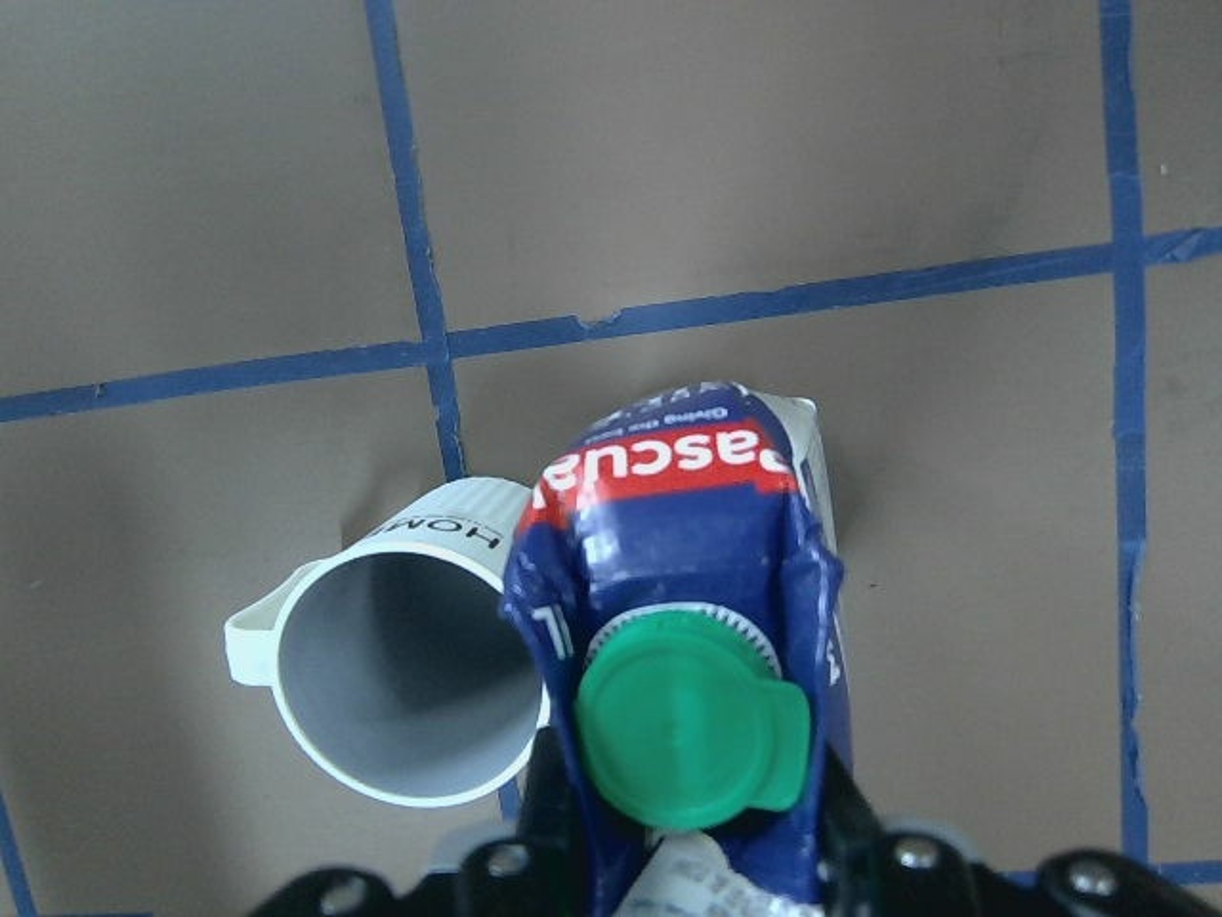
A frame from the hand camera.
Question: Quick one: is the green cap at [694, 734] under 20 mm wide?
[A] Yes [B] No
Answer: [B] No

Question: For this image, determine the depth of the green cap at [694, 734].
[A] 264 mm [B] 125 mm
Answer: [B] 125 mm

